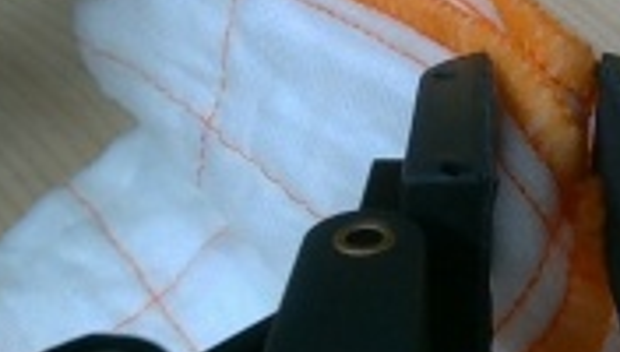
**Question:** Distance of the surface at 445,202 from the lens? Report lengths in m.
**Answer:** 0.074 m, roughly.

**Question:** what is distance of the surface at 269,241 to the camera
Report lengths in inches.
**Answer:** It's about 6.6 in away.

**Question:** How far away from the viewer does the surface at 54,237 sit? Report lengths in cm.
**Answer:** Maybe 19.6 cm.

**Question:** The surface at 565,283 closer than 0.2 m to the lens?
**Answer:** yes

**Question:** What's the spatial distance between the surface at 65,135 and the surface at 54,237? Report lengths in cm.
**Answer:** About 4.3 cm.

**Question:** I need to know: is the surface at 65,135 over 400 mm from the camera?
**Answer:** no

